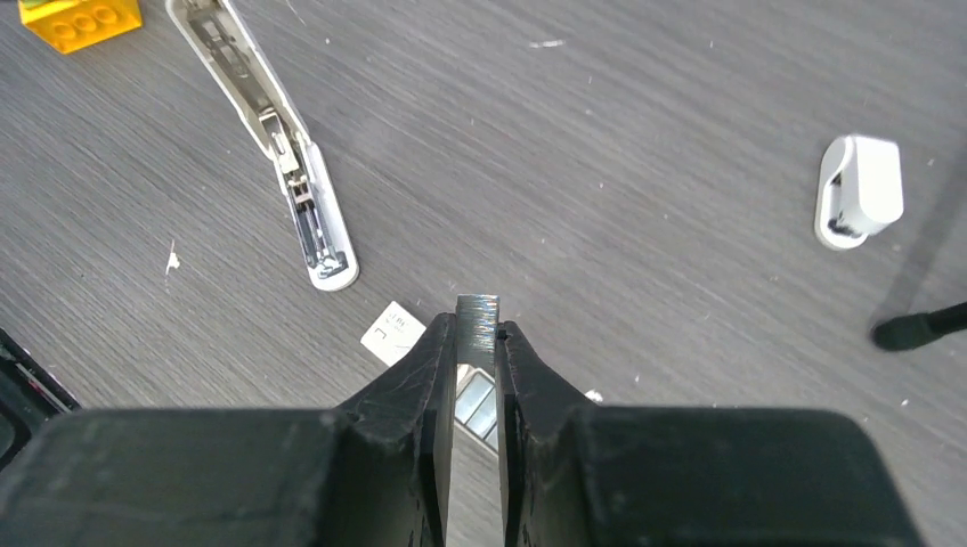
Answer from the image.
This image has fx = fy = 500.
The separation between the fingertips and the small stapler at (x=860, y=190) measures 25 cm.
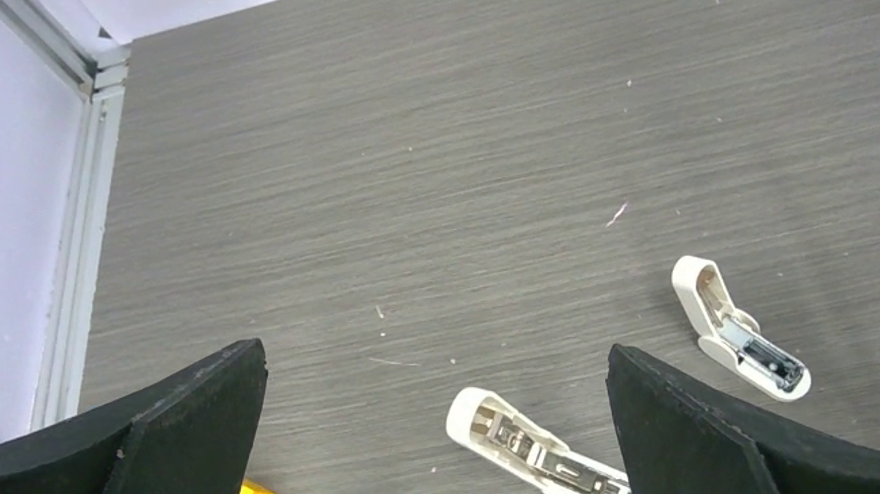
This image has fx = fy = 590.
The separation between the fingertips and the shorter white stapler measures 27 cm.
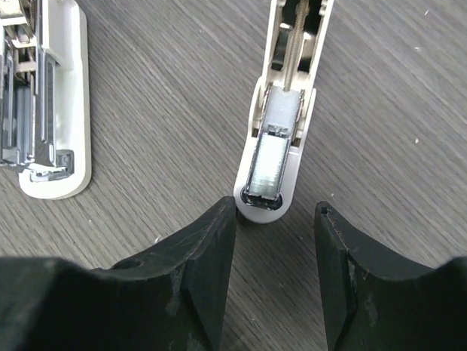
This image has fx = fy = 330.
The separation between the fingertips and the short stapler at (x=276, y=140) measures 3 cm.
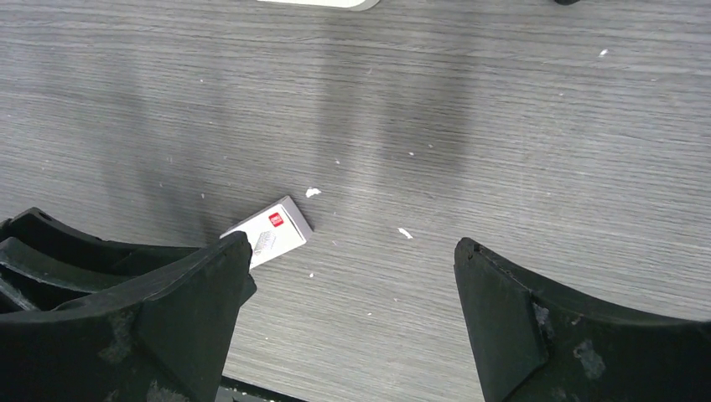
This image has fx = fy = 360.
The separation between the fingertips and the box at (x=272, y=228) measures 10 cm.
